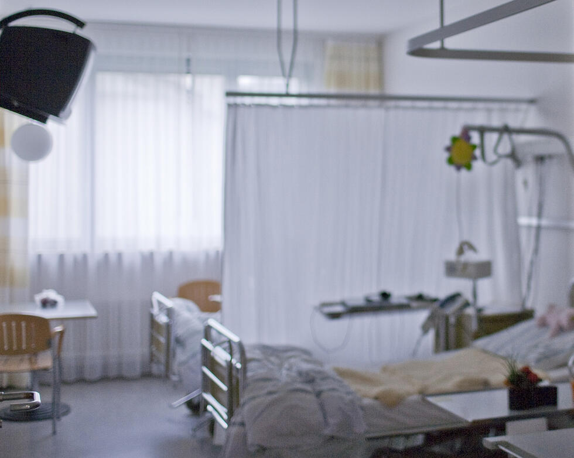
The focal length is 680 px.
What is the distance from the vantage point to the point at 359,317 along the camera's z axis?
3.95 meters

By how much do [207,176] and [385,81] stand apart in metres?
1.74

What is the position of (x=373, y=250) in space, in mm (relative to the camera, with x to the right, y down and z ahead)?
(504, 124, 3928)

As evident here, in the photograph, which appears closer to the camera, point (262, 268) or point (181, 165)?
point (262, 268)

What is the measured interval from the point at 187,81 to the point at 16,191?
1.55 meters

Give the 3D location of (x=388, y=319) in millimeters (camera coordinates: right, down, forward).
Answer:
(604, 541, 4051)

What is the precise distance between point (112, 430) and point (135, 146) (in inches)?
89.0

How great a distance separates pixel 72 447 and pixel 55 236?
1921 millimetres

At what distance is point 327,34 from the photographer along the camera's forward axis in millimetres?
5672

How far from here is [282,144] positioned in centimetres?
373

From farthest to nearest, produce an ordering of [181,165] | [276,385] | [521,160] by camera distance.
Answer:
[181,165]
[521,160]
[276,385]

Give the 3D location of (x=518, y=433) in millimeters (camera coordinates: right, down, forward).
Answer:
(1014, 896, 2977)

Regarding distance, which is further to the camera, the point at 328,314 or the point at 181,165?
the point at 181,165

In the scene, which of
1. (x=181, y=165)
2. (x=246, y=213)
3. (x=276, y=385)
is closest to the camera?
(x=276, y=385)

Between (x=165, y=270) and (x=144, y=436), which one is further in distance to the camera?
(x=165, y=270)

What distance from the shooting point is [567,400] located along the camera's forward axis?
9.87 feet

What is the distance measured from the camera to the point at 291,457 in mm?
2752

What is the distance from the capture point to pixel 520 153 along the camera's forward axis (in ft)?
14.2

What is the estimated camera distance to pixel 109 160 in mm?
5273

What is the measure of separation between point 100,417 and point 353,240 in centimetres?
197

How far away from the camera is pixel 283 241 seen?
3730 mm

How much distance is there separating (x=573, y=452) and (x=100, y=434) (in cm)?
289

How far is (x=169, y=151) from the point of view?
5383mm
